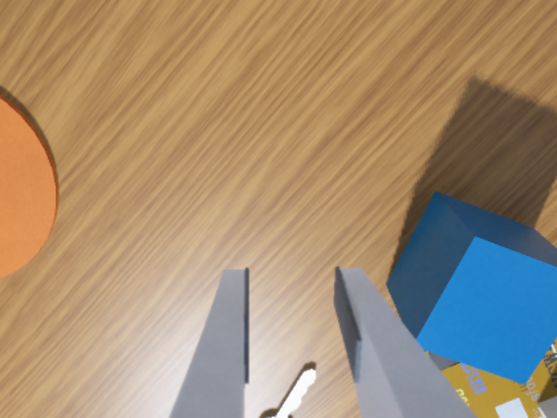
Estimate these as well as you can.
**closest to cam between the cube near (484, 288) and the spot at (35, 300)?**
Pretty sure it's the cube near (484, 288).

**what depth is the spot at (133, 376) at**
The spot at (133, 376) sits about 11.3 inches away.

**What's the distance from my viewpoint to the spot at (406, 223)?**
Roughly 10.3 inches.

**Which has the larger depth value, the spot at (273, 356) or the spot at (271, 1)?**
That's the spot at (273, 356).

